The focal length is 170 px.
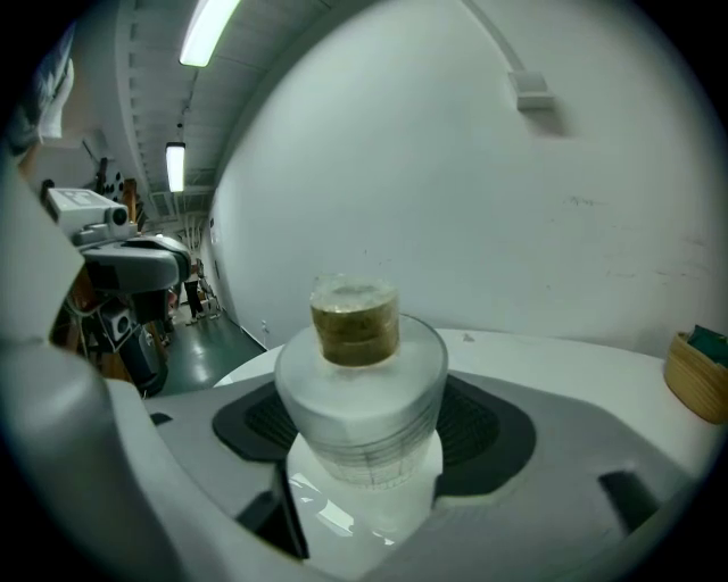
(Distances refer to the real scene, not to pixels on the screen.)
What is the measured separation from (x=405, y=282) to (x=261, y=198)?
1.123 meters

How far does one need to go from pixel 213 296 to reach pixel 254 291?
316.1 centimetres

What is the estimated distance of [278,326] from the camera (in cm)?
123.3

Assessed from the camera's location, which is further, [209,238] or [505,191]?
[209,238]

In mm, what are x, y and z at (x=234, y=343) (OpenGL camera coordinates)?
(-1793, -800, -1966)

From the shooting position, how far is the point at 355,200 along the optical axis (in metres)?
0.544

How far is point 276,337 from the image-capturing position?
131.1 cm

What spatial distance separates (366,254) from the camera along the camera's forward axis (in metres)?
0.567

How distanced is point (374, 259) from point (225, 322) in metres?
3.483

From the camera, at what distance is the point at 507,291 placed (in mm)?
340

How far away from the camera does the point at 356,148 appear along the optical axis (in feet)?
1.597

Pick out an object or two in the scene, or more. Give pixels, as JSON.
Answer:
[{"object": "brownish cap", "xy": [356, 318]}, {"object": "small container", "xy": [363, 388]}]

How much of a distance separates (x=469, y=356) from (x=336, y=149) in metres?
0.768

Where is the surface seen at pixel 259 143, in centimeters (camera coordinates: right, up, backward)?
(-74.8, 101.0, -89.6)

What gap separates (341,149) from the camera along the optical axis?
1.714ft

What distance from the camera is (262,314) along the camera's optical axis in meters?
1.410

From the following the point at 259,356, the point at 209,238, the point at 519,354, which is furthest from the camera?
the point at 209,238

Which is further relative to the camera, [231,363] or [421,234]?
[231,363]
